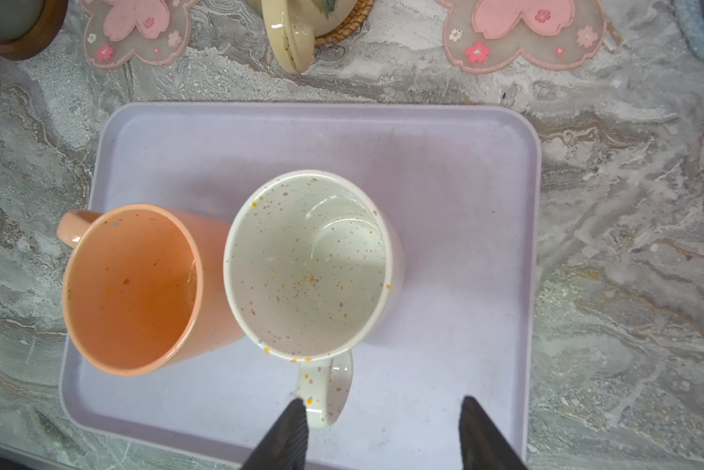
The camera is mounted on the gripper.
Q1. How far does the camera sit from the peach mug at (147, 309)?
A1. about 21.6 centimetres

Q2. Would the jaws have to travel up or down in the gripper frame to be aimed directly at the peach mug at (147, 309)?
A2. down

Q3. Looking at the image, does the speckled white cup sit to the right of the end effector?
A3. no

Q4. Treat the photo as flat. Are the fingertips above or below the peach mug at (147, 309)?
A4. below

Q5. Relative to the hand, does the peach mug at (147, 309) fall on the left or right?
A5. left

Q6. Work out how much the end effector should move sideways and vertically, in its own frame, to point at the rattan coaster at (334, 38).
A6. left 4.1 centimetres, up 11.7 centimetres

